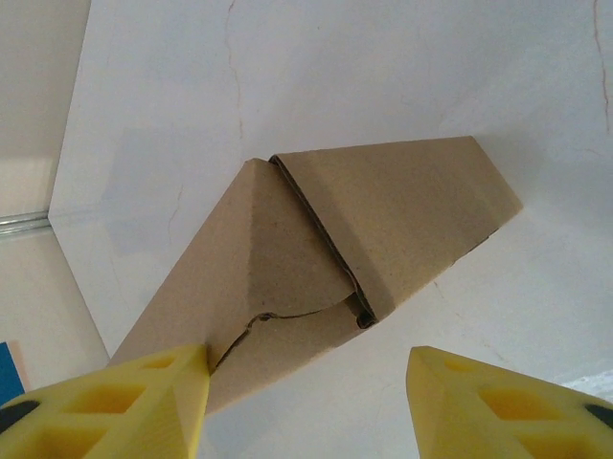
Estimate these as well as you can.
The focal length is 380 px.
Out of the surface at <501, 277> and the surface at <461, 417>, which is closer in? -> surface at <461, 417>
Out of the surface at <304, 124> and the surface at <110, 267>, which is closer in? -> surface at <304, 124>
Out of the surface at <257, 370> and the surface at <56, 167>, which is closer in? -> surface at <257, 370>
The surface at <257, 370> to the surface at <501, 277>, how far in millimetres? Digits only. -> 168
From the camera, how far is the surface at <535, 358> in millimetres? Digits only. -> 214
